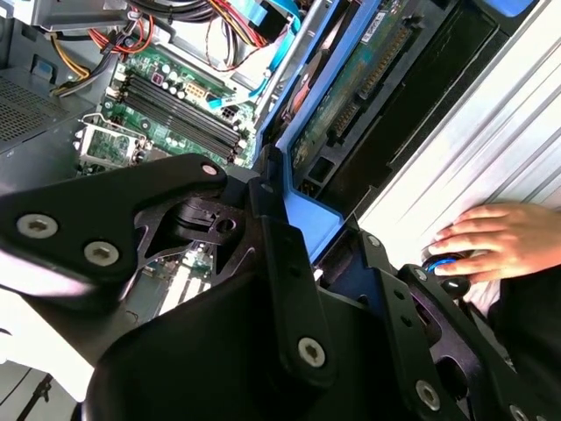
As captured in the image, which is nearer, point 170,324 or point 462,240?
point 170,324

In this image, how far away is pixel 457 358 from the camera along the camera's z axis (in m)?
0.10

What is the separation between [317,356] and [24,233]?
0.191 ft

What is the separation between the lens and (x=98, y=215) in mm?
74

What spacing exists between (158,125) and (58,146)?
0.10 metres

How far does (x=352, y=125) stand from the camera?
4.92 inches

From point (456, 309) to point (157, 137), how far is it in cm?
36.8

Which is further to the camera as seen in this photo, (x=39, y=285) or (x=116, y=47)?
(x=116, y=47)

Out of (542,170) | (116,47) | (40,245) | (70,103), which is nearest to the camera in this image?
(40,245)

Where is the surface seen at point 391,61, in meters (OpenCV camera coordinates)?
(0.037, -0.049, 0.114)

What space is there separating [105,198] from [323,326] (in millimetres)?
56

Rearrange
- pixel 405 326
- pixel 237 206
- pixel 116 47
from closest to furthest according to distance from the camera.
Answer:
pixel 405 326, pixel 237 206, pixel 116 47

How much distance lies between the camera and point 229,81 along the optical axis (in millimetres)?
372

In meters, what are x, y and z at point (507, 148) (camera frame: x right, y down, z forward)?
(0.266, -0.070, 0.402)

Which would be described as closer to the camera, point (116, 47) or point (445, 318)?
point (445, 318)

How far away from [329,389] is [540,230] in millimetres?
467

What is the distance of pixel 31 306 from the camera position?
0.06 m

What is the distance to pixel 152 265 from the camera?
45.7cm

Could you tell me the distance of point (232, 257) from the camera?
0.11m

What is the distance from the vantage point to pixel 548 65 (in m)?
0.36

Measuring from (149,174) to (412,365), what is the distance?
0.08 metres

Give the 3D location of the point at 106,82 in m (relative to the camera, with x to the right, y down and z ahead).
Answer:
(-0.190, -0.139, 0.379)

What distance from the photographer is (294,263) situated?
86 mm
